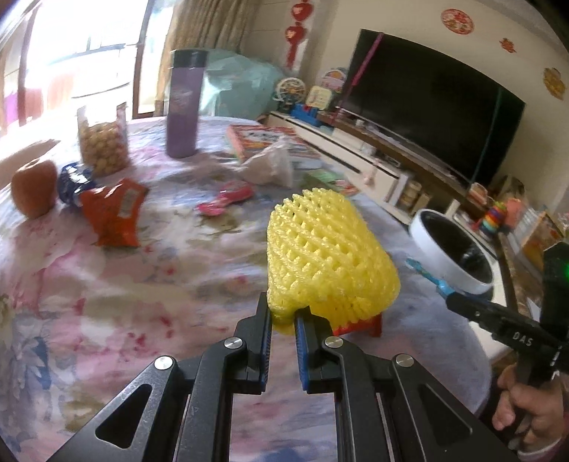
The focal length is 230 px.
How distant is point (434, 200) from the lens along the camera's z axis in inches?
47.81

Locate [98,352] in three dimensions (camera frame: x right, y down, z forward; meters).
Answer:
(-0.142, 0.090, 0.118)

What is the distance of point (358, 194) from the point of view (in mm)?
407

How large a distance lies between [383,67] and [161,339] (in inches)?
65.93

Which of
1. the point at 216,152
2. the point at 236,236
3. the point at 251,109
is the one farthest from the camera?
the point at 251,109

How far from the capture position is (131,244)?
0.199m

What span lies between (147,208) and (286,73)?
6.239ft

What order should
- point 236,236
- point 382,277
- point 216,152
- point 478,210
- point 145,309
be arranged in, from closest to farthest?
point 382,277 → point 145,309 → point 236,236 → point 216,152 → point 478,210

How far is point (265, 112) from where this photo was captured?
67.08 inches

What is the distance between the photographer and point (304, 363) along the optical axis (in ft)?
0.227

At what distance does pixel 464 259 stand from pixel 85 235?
0.579 metres

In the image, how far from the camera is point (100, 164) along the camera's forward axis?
0.276 meters

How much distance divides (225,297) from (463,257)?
1.359ft

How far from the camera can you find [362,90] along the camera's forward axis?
131.1 centimetres

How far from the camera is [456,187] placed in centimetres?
108.6

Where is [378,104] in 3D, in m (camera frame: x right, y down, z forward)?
(0.602, -0.822, 1.284)

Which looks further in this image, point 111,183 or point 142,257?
point 111,183

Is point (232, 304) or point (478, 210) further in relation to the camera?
point (478, 210)

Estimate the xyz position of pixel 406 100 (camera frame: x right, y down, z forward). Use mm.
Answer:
(748, -813, 1157)

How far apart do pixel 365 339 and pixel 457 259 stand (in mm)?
296

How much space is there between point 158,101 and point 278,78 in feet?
3.469

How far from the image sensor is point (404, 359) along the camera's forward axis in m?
0.063

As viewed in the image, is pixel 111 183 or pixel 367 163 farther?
pixel 367 163
